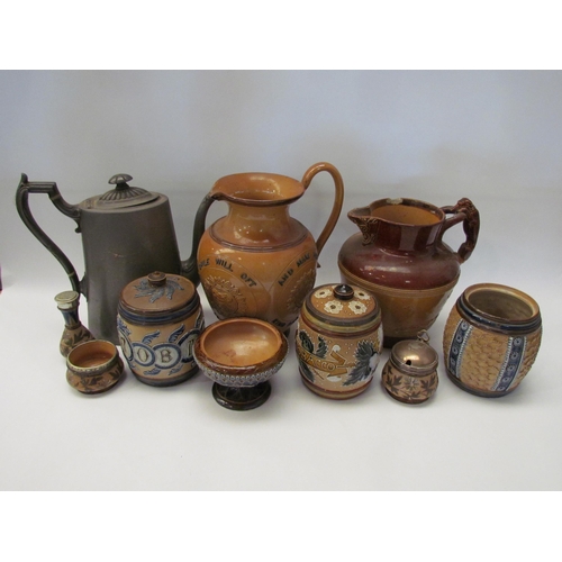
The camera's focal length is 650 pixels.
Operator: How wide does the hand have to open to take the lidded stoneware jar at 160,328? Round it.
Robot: 10cm
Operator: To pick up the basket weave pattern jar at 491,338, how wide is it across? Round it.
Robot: 11cm
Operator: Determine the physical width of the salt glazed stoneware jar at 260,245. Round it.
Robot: 18cm
